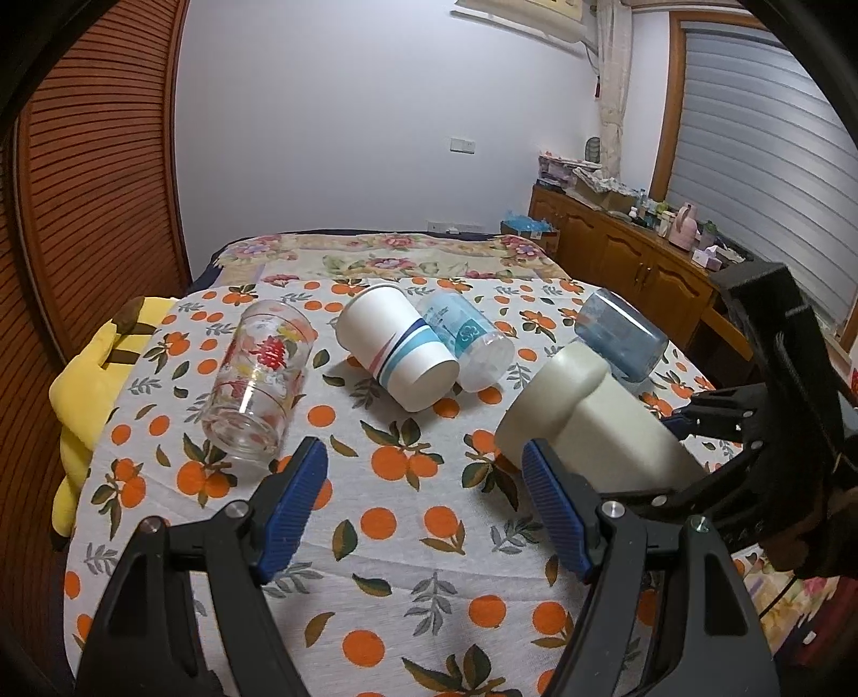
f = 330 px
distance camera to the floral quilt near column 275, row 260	1027 millimetres
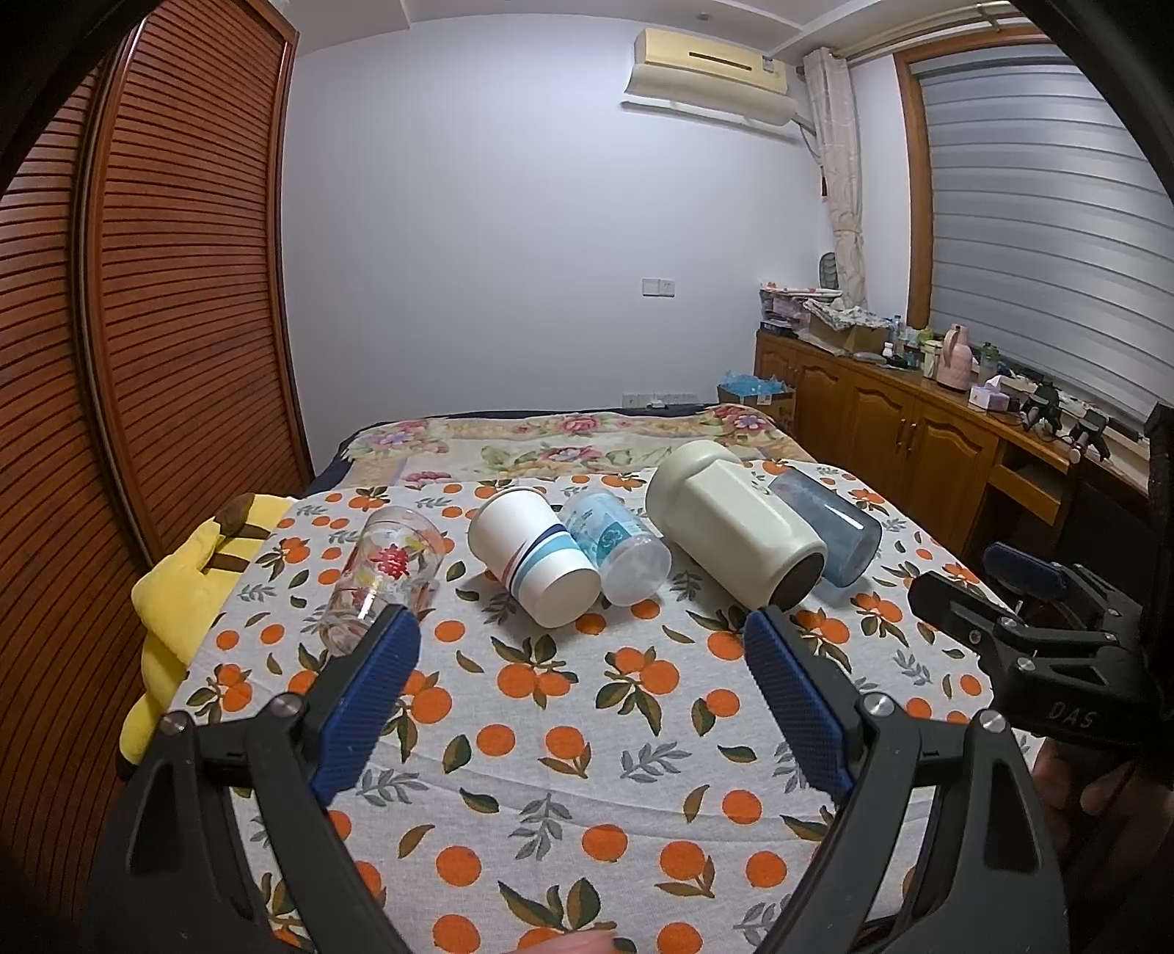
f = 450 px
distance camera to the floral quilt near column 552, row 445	1285 millimetres
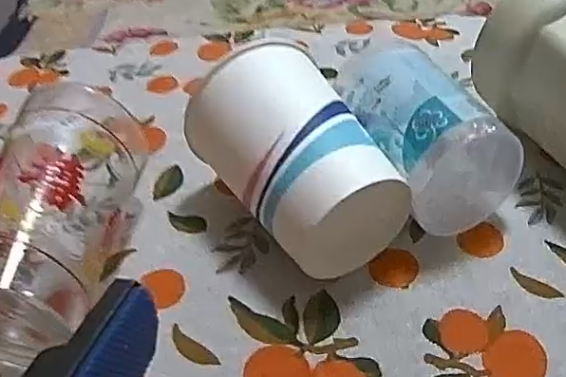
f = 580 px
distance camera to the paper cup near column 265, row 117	221 millimetres
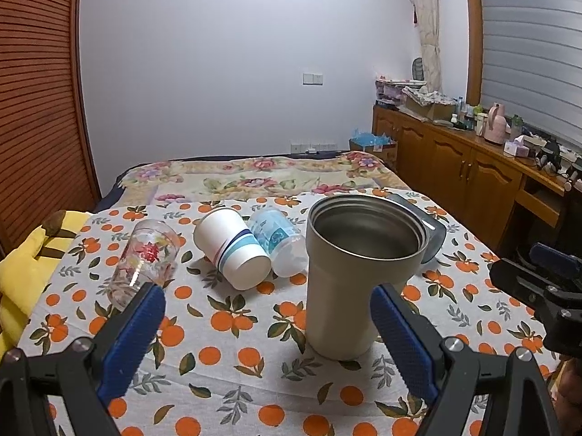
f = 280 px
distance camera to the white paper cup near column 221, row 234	309 millimetres
